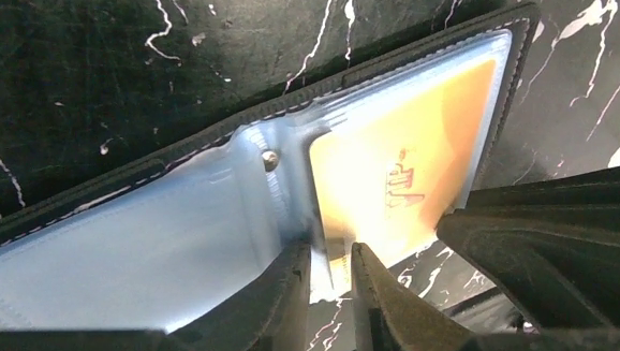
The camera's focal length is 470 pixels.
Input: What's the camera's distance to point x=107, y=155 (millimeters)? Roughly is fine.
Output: 96 mm.
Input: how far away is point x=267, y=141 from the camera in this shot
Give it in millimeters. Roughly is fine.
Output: 110 mm.
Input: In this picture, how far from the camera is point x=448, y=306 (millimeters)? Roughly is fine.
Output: 287 mm.
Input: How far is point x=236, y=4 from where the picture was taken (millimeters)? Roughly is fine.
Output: 87 mm.
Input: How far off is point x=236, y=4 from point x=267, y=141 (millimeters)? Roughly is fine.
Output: 33 mm.
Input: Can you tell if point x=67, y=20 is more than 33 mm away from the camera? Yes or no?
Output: Yes.
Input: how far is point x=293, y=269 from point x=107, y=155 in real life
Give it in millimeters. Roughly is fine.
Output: 49 mm.
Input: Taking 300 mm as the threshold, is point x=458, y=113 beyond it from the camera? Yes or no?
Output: No.
